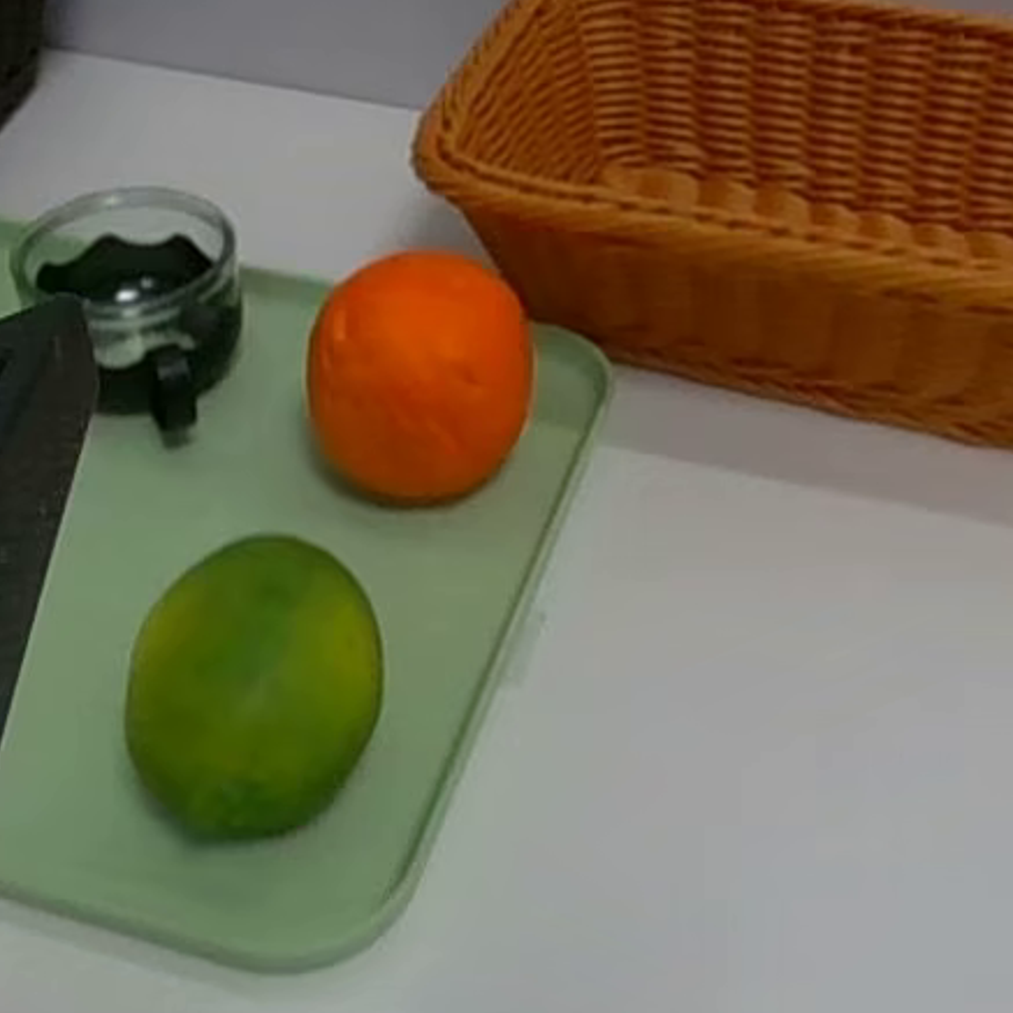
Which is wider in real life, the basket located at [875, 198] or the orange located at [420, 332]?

basket

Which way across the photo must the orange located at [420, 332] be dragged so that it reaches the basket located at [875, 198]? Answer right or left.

right

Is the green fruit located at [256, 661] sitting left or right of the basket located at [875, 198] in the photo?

left

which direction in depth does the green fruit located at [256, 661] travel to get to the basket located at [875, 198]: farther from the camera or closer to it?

farther

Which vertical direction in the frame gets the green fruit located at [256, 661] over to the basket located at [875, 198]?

up

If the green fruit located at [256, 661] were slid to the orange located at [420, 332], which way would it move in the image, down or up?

up

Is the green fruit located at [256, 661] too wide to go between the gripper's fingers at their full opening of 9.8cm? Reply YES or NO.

NO.

